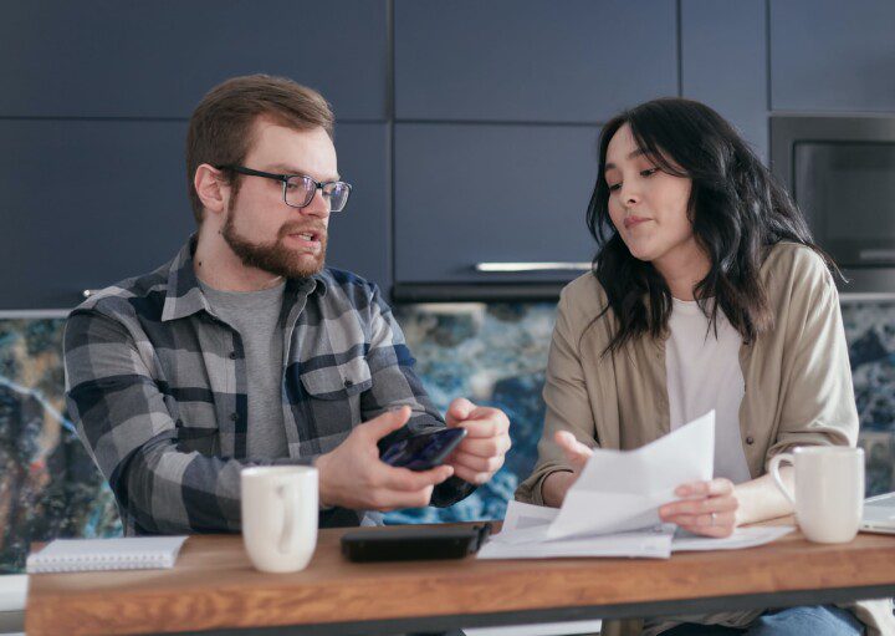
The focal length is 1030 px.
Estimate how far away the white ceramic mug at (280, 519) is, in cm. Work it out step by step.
Opposite edges: (279, 465), (279, 573)
Real size ≈ 10.8 cm
Apparent size = 573 − 465 = 108 px
Distance = focal length × real size ÷ apparent size = 1030 × 10.8 ÷ 108 = 103.0 cm
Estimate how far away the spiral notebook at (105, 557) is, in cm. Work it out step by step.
Opposite edges: (27, 557), (180, 551)
Real size ≈ 15.8 cm
Apparent size = √((180 − 27)² + (557 − 551)²) = 153 px
Distance = focal length × real size ÷ apparent size = 1030 × 15.8 ÷ 153 = 106.4 cm
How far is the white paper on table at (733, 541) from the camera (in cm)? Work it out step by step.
Opposite edges: (671, 548), (794, 531)
Real size ≈ 14.1 cm
Apparent size = √((794 − 671)² + (548 − 531)²) = 124 px
Distance = focal length × real size ÷ apparent size = 1030 × 14.1 ÷ 124 = 117.1 cm
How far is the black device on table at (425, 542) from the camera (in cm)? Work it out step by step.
Opposite edges: (340, 544), (486, 539)
Real size ≈ 15.4 cm
Apparent size = √((486 − 340)² + (544 − 539)²) = 146 px
Distance = focal length × real size ÷ apparent size = 1030 × 15.4 ÷ 146 = 108.6 cm
